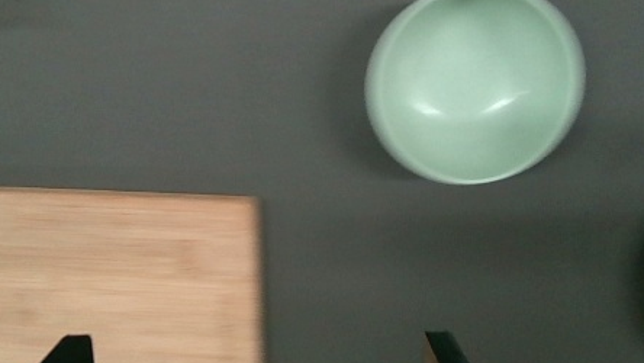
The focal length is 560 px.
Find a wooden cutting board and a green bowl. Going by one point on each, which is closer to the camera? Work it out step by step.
Wooden cutting board: at (9, 267), depth ≈ 49.5 cm
Green bowl: at (476, 70), depth ≈ 41.2 cm
Comparison: 41.2 < 49.5
Answer: green bowl
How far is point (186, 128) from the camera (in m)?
0.456
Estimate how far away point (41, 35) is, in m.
0.447
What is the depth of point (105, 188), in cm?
47.7
